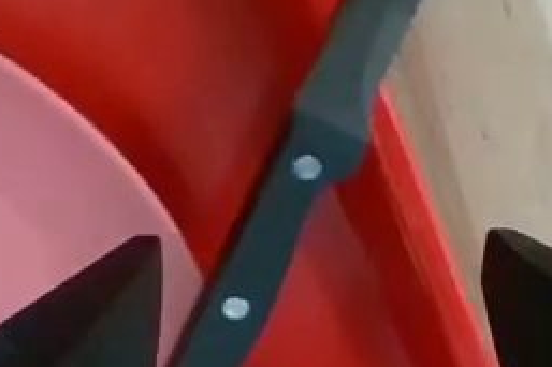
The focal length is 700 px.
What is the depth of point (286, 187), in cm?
15.1
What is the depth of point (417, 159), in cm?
19.4
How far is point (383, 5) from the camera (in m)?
0.145
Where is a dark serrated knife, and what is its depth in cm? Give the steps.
Location: (321, 151)
Opposite edges: (296, 97), (368, 131)
Apparent size = sqrt((368 - 296)**2 + (131 - 97)**2) = 80 px
Actual size ~ 1.7 cm
Distance = focal length * actual size / apparent size = 700 * 1.7 / 80 = 14.9 cm
